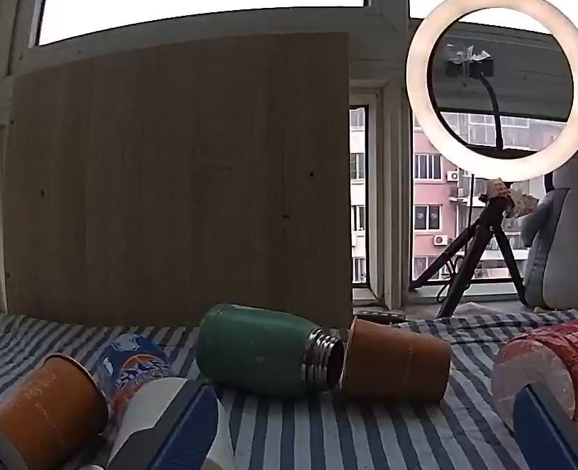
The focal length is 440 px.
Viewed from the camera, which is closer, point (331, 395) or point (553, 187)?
point (331, 395)

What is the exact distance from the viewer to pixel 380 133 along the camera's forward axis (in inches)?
25.33

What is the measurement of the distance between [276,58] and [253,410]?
1.507ft

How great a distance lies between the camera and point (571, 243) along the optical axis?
0.558 meters

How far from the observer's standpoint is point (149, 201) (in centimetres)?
60.1

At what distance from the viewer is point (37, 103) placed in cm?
62.2

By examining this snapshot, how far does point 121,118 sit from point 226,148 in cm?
17.3

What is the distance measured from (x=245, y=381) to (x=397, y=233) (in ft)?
1.166

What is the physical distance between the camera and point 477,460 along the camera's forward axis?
258mm

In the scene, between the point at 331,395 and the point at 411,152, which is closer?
the point at 331,395

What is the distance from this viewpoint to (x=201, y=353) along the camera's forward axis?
1.279 ft

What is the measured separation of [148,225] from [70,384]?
1.109 ft

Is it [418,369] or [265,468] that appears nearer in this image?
[265,468]

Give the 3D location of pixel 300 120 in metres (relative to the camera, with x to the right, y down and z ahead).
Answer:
(0.013, -0.154, 0.586)

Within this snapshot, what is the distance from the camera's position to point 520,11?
0.427 m

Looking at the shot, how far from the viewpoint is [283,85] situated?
0.588 metres

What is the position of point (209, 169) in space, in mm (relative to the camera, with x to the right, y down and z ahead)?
(-110, -88, 595)
